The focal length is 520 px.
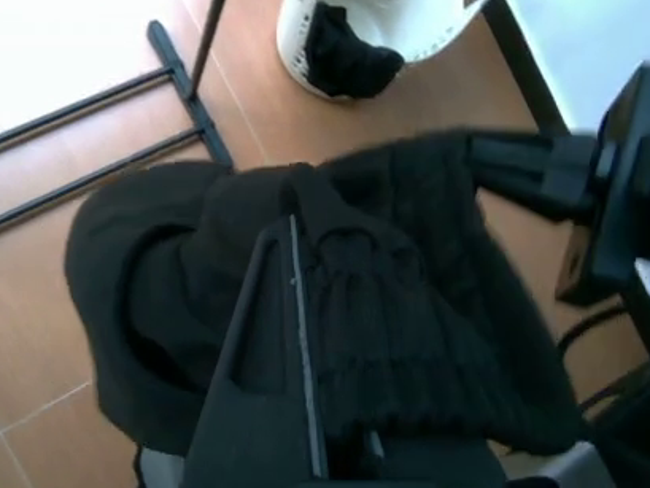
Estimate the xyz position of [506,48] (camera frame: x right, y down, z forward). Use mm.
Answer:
(496, -542, 1502)

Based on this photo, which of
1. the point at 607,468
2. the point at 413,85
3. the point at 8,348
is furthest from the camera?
the point at 413,85

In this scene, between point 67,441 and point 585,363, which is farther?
point 585,363

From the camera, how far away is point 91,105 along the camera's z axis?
110.4 centimetres

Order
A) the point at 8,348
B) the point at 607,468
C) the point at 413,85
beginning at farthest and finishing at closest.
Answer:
the point at 413,85
the point at 8,348
the point at 607,468

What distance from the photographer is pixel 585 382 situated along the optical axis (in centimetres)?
148.8

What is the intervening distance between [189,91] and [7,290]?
578 mm

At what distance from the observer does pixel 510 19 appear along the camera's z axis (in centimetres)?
144.7

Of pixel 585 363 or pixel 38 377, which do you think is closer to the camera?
pixel 38 377

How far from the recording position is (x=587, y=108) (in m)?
1.39

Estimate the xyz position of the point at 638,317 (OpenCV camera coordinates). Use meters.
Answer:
(0.884, 0.209, 1.555)

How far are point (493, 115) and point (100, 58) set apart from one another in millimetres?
1029

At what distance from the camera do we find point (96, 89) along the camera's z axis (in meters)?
1.11

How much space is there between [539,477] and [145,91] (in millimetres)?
1074

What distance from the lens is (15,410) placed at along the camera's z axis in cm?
98.6

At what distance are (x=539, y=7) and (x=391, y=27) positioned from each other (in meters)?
0.38

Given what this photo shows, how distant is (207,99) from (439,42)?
0.54 metres

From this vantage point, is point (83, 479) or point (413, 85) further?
point (413, 85)

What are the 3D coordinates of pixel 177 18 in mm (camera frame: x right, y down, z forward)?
(-348, -530, 1196)

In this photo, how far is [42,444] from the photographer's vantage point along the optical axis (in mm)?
999

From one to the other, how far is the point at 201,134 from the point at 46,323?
21.10 inches

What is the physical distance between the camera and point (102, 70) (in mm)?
1123

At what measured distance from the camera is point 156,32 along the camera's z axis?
45.71 inches
